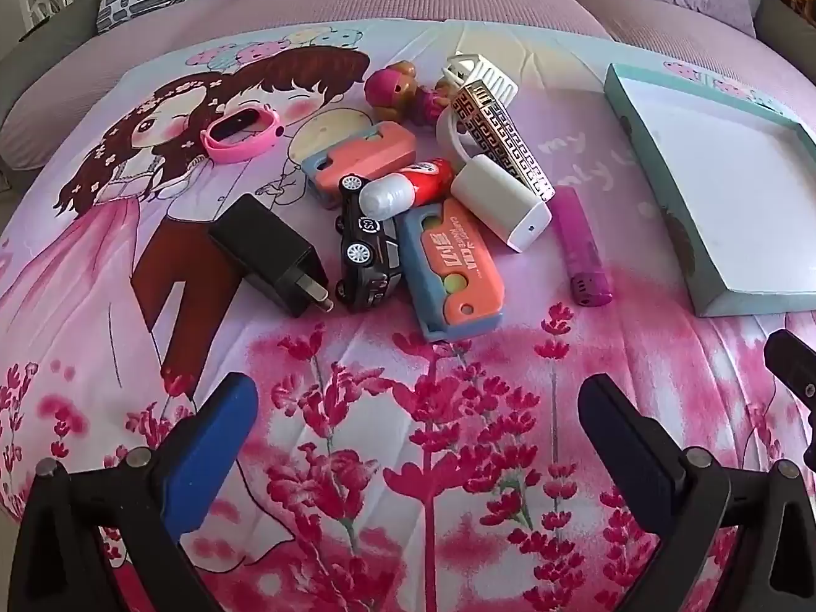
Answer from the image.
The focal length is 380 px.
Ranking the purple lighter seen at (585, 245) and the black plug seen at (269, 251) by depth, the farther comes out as the purple lighter.
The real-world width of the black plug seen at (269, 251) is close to 1 inch.
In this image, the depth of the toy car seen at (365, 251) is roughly 6 inches.
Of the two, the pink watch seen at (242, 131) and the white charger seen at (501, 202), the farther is the pink watch.
